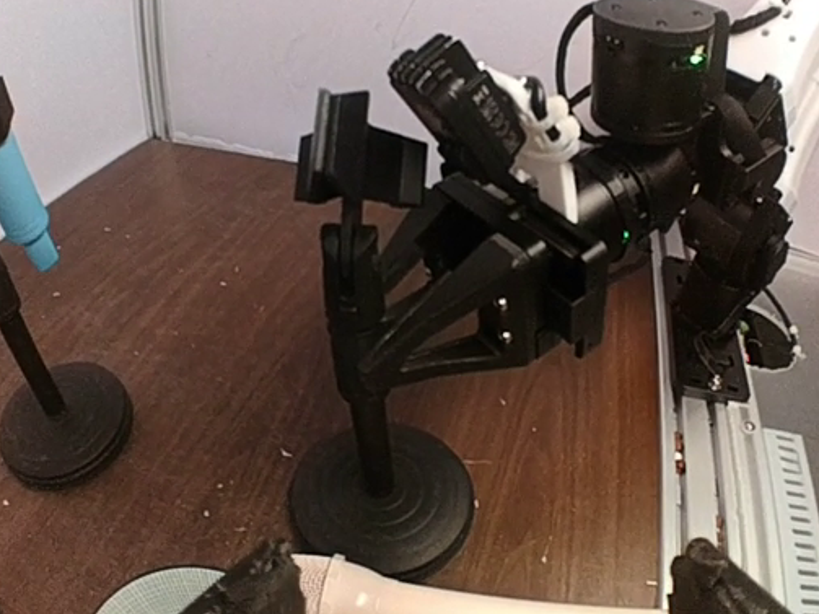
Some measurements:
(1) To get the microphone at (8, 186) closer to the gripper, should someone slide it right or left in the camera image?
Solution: Right.
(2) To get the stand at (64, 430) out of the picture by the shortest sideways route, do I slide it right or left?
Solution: Left.
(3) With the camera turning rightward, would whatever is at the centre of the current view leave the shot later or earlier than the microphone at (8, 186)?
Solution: Later.
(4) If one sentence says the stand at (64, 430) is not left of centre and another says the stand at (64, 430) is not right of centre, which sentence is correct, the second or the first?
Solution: The second.
